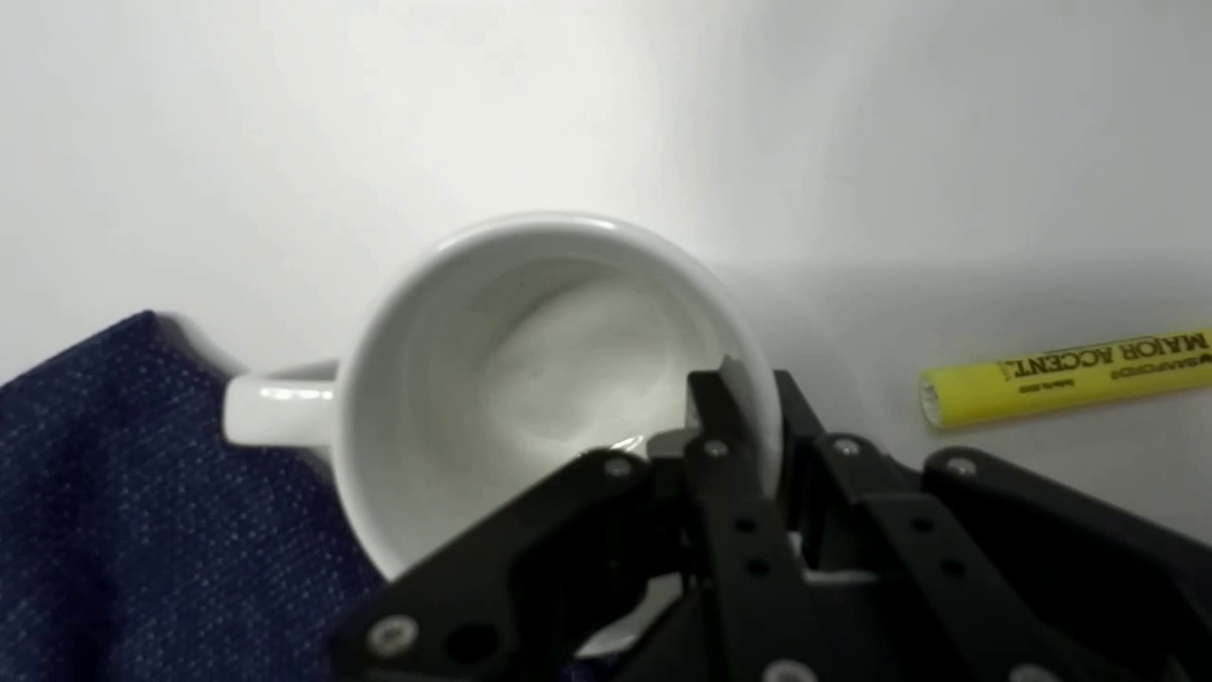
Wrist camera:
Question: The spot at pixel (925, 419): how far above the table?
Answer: 0.0 cm.

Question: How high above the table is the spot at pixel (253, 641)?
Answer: 3.7 cm.

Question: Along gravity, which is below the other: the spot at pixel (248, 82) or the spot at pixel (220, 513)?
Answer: The spot at pixel (248, 82).

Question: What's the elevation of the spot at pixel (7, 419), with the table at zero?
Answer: 3.5 cm.

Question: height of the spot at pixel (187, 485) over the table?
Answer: 3.0 cm.

